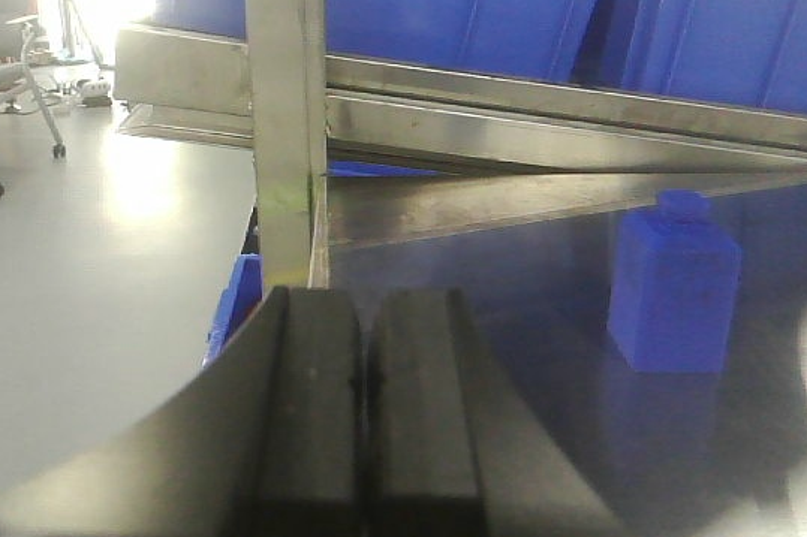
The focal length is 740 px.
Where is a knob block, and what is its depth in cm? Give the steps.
Pixel: (674, 281)
Endpoints: (667, 372), (684, 190)
Size in the image = sqrt((684 - 667)**2 + (372 - 190)**2) = 183 px
Real size ~ 9.1 cm
Depth = focal length * real size / size in the image = 740 * 9.1 / 183 = 36.8 cm
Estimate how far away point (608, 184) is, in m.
0.639
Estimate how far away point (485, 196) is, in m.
0.611
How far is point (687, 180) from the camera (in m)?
0.656
